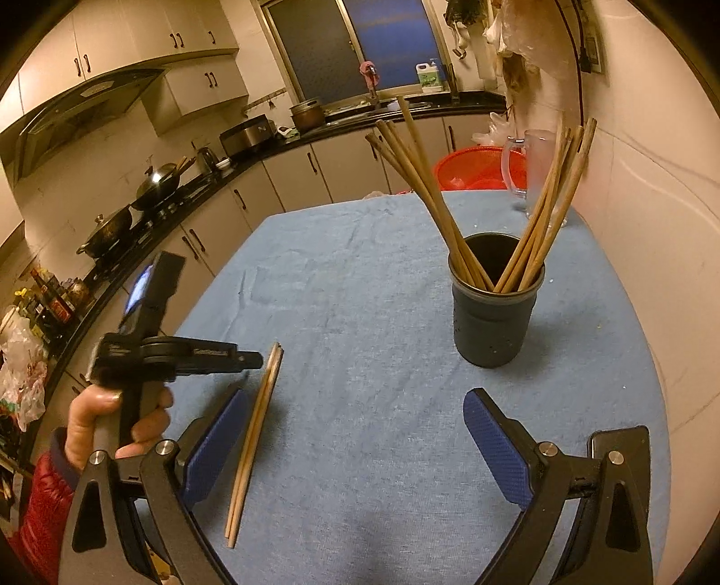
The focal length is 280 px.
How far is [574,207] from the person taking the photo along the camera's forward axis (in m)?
0.529

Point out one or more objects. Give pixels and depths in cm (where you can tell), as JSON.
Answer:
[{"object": "red basket", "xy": [477, 168], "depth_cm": 78.4}, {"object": "dark cup", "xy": [495, 301], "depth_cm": 17.6}, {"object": "clear glass pitcher", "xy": [536, 171]}]

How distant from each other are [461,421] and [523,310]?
10.6 cm

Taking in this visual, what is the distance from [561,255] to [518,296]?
0.769 feet

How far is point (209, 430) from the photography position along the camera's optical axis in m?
0.082

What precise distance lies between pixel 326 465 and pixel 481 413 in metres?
0.172

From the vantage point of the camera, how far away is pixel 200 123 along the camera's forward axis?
4.809ft

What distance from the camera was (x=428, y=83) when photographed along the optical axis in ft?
4.291

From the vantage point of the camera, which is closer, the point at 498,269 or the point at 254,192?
the point at 498,269

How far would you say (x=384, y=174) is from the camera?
1.393m

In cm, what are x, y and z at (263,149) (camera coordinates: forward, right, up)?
(147.1, -58.1, 103.3)

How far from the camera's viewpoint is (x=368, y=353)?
29.1 cm

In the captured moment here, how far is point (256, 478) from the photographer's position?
0.717 feet

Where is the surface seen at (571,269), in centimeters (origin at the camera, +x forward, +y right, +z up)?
(28.2, 28.9, 5.6)

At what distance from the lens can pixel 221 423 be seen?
0.088 m

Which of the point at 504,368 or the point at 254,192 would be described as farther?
the point at 254,192

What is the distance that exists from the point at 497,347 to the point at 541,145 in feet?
1.013

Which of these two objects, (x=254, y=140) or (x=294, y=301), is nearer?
(x=294, y=301)
